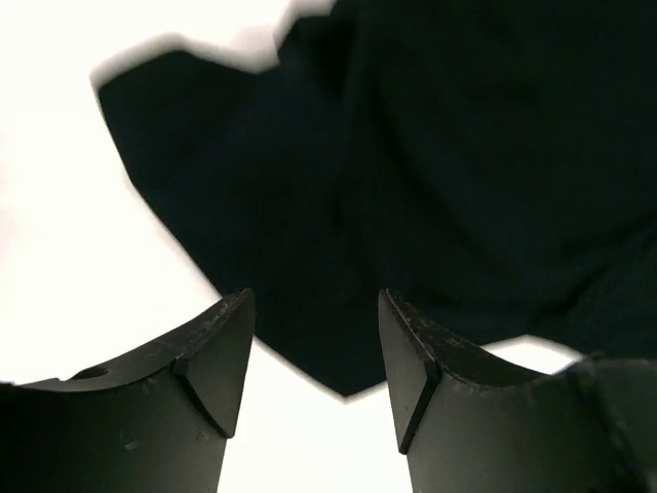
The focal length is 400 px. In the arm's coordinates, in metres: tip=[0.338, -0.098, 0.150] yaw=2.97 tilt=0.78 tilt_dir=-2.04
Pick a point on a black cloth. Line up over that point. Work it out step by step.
Black cloth: at (453, 153)
Going straight down, the gripper lands at: (268, 247)
Offset right in the image ≈ 0.136 m
Offset up in the image ≈ 0.064 m
Image right, in the arm's axes = (cos(yaw), sin(yaw)) = (cos(2.97), sin(2.97)) = (-0.985, 0.171)
Image up, in the arm's axes = (-sin(yaw), cos(yaw)) = (-0.171, -0.985)
Move = offset right × image right + offset up × image up = 0.136 × (-0.985, 0.171) + 0.064 × (-0.171, -0.985) = (-0.145, -0.040) m
Target = tip + move = (0.338, -0.098) + (-0.145, -0.040) = (0.193, -0.138) m
Distance to move = √((-0.145)² + (-0.040)²) = 0.150 m
Lined up before the move (within 0.02 m)? 0.150 ≥ 0.02, so no
